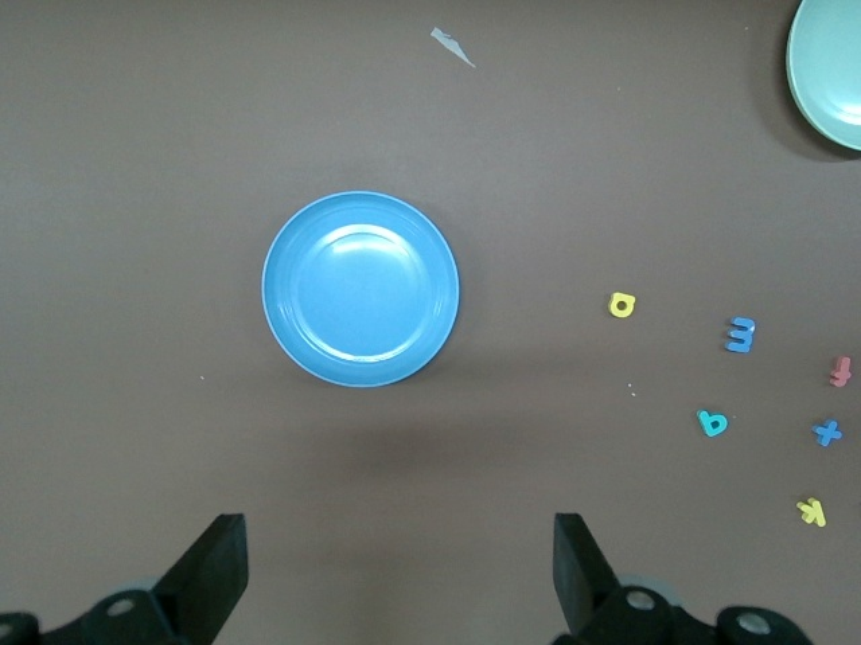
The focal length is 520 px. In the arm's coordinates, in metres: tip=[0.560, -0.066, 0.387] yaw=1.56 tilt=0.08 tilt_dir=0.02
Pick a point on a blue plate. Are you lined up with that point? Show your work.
Blue plate: pixel (359, 272)
Where the gripper would land: (423, 328)
Offset right in the image ≈ -0.065 m
Offset up in the image ≈ 0.058 m
Image right, in the arm's axes = (cos(yaw), sin(yaw)) = (cos(1.56), sin(1.56)) = (0.011, 1.000)
Image up, in the arm's axes = (-sin(yaw), cos(yaw)) = (-1.000, 0.011)
Move = offset right × image right + offset up × image up = -0.065 × (0.011, 1.000) + 0.058 × (-1.000, 0.011) = (-0.059, -0.064) m
Goal = tip + move = (0.560, -0.066) + (-0.059, -0.064) = (0.501, -0.130) m
Distance to move = √((-0.059)² + (-0.064)²) = 0.087 m
Lined up (within 0.02 m)? 0.087 ≥ 0.02, so no
